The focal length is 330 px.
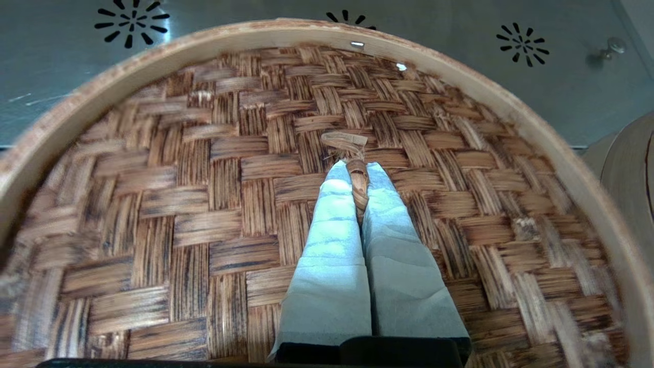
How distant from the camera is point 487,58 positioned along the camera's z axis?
0.41 m

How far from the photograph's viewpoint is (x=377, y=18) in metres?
0.41

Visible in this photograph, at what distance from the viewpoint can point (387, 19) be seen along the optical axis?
40.9cm

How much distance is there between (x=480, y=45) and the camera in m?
0.42
